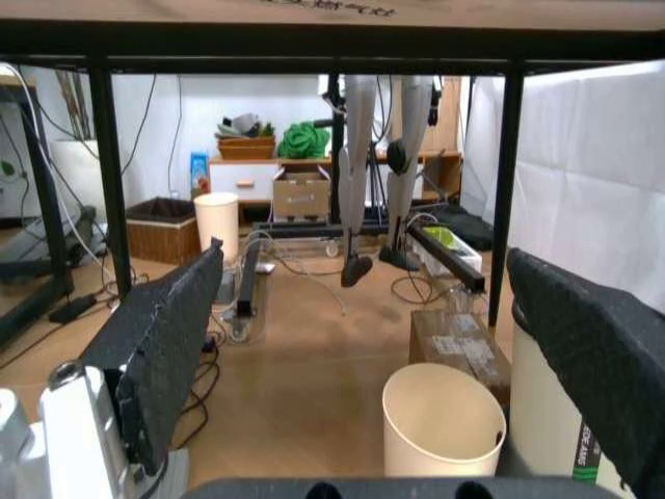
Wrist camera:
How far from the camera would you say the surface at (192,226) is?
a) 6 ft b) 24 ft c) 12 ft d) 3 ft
a

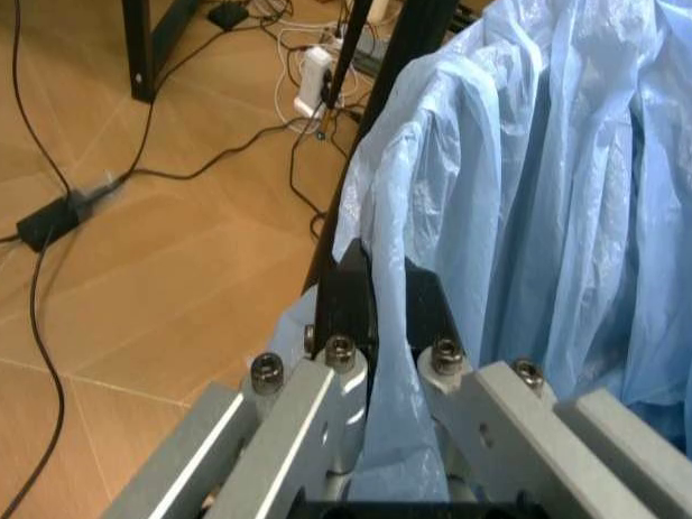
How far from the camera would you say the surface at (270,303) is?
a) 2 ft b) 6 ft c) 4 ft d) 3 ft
d

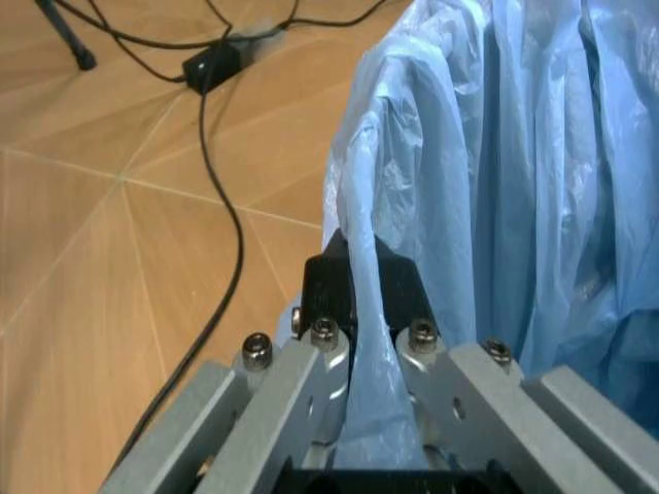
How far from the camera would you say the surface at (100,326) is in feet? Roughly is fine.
1 ft

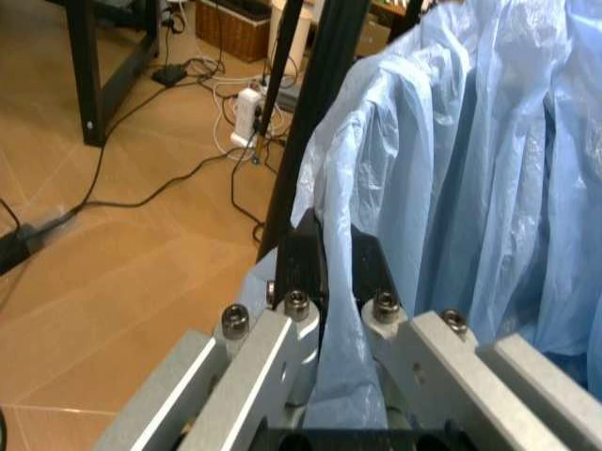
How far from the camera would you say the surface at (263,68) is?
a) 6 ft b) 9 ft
a

